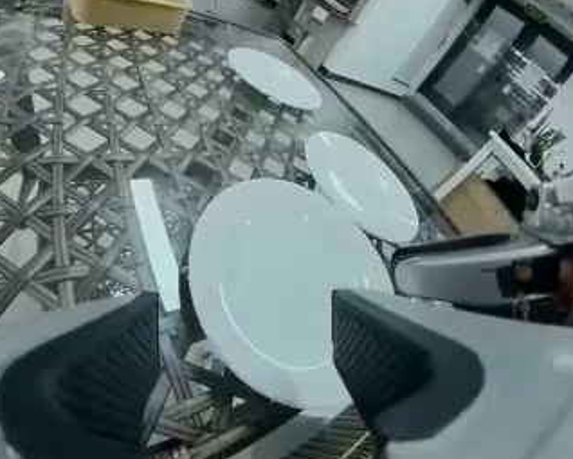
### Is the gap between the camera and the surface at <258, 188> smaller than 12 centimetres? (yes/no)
no

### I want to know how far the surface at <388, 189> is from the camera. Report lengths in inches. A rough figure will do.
Depth: 13 inches.

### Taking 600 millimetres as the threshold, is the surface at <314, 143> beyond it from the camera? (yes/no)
no

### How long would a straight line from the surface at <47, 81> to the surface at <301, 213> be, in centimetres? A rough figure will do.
About 25 centimetres.

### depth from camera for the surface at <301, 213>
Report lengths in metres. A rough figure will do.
Depth: 0.21 metres.

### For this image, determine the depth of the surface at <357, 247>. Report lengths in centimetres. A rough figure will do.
The camera is 22 centimetres from the surface at <357, 247>.

